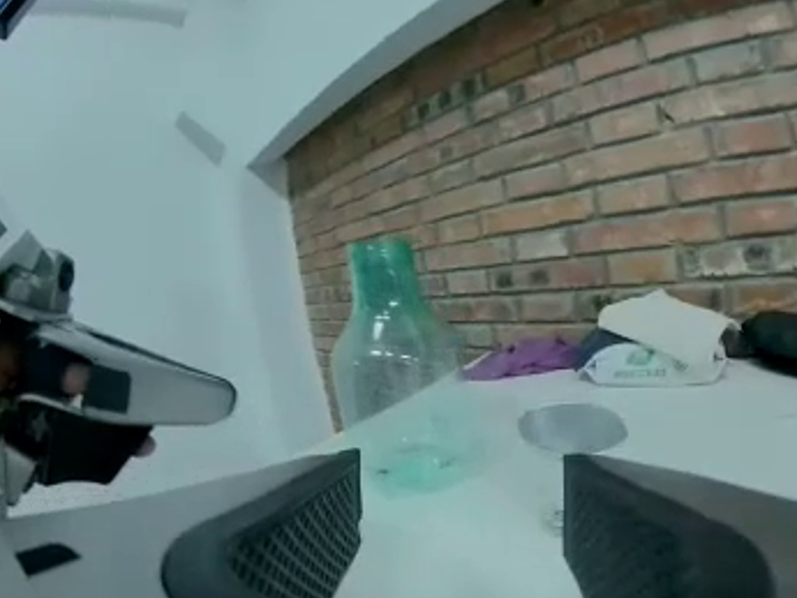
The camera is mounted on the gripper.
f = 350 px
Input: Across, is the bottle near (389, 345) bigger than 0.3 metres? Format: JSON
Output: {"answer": false}
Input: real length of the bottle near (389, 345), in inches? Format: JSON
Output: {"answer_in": 8.9}
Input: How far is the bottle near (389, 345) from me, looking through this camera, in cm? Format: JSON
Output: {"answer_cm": 29.5}
